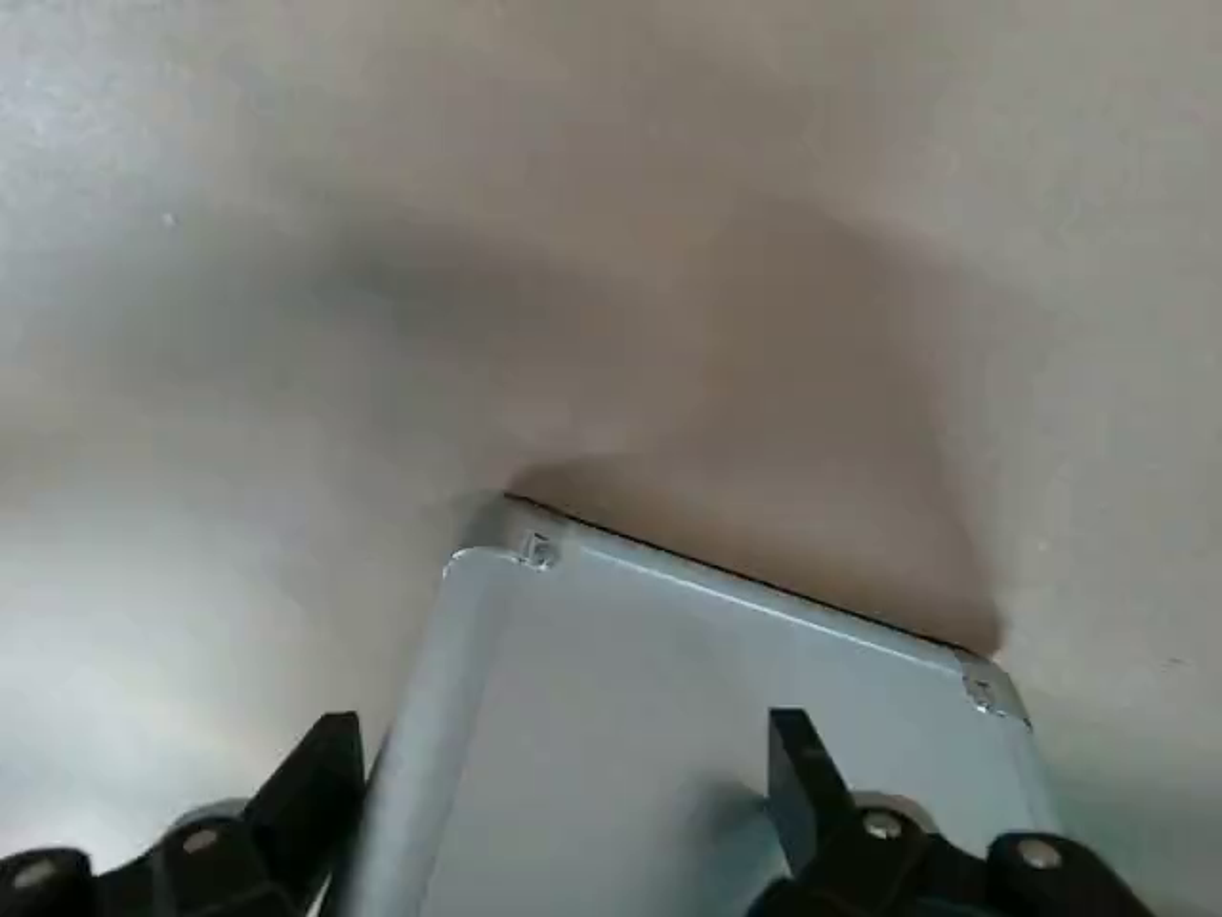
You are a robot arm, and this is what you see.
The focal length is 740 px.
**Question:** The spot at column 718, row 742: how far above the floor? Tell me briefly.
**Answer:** Its height is 5.6 centimeters.

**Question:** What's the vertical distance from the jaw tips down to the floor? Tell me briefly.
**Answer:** I'd estimate 5.5 centimeters.

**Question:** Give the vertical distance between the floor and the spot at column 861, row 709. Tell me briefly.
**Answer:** It's 3.6 centimeters up.

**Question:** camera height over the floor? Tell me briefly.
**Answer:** It's 13.6 centimeters up.

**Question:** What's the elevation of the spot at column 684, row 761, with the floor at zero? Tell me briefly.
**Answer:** Its height is 6.2 centimeters.

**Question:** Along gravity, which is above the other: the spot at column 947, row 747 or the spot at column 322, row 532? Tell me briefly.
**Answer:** The spot at column 947, row 747 is higher.

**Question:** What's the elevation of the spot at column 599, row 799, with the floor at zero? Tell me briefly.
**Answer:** Its height is 7.4 centimeters.

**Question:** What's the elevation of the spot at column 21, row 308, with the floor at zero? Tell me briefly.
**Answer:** It's 0.0 centimeters up.

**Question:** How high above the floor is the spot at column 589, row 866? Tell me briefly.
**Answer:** Its height is 8.6 centimeters.

